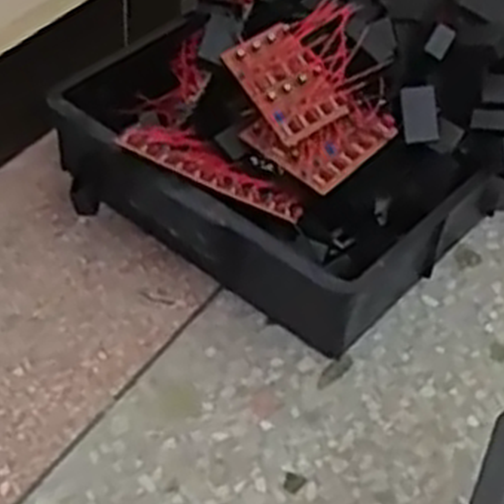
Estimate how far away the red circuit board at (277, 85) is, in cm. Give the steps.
Endpoints: (261, 32), (328, 124)
Physical span ≈ 9.4 cm
Span in the image = √((328 - 261)² + (124 - 32)²) = 114 px
Focal length ≈ 1010 px
Distance = focal length · physical span / span in the image = 1010 · 9.4 / 114 = 83.3 cm
